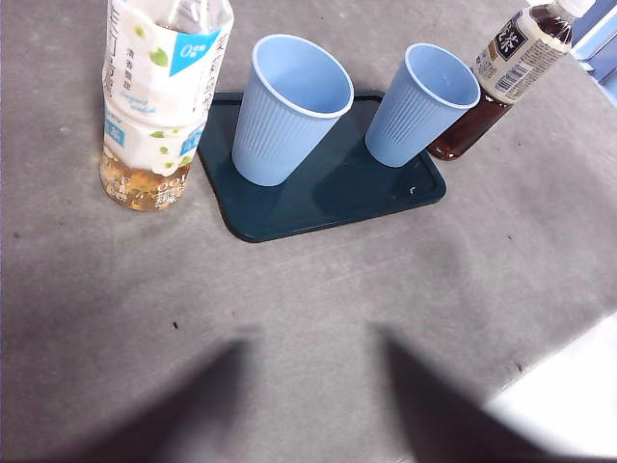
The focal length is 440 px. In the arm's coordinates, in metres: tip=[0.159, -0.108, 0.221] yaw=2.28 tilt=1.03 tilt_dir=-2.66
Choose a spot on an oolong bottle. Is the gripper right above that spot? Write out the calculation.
Oolong bottle: at (159, 95)
Where the gripper would land: (203, 459)
Offset right in the picture ≈ -0.069 m
Offset up in the picture ≈ 0.156 m
Picture right, in the arm's axes = (cos(yaw), sin(yaw)) = (cos(2.28), sin(2.28)) = (-0.651, 0.759)
Picture up, in the arm's axes = (-sin(yaw), cos(yaw)) = (-0.759, -0.651)
Move = offset right × picture right + offset up × picture up = -0.069 × (-0.651, 0.759) + 0.156 × (-0.759, -0.651) = (-0.073, -0.154) m
New position = tip + move = (0.159, -0.108) + (-0.073, -0.154) = (0.086, -0.262) m
Length of the move = √((-0.073)² + (-0.154)²) = 0.170 m
Lined up (within 0.02 m)? 0.170 ≥ 0.02, so no
